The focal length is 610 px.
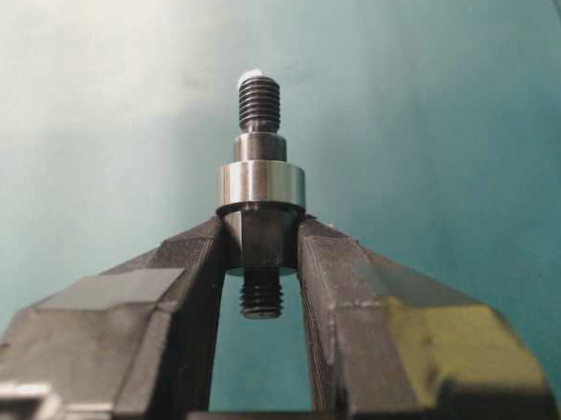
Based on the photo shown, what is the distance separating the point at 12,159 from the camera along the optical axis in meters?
0.264

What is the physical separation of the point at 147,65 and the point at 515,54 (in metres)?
0.171

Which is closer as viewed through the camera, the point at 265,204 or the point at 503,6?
the point at 265,204

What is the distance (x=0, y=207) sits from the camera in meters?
0.253

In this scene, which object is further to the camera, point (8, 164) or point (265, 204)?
point (8, 164)

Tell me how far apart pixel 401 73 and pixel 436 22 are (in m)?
0.037

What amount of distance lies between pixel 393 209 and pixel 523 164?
0.060 metres

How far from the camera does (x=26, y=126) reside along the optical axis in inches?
10.72

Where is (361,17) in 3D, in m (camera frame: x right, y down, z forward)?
(0.039, -0.094, 0.300)

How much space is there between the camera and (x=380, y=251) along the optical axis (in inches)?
9.50

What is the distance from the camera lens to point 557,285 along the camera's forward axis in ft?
0.766

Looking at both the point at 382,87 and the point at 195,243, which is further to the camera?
the point at 382,87

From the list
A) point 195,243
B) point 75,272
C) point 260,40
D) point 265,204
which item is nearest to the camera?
point 195,243

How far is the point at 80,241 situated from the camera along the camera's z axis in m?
0.245

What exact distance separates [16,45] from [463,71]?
8.35 inches

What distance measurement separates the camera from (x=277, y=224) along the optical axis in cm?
15.4

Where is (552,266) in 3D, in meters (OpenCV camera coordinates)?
(0.105, 0.022, 0.237)

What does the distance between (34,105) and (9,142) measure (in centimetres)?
2.1

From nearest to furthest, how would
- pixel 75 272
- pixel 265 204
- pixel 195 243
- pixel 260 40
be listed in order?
pixel 195 243 < pixel 265 204 < pixel 75 272 < pixel 260 40

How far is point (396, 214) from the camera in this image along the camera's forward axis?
0.816 ft

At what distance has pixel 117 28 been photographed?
0.980ft

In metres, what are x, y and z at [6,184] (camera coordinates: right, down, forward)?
(-0.116, -0.011, 0.258)

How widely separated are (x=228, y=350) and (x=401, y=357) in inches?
6.31
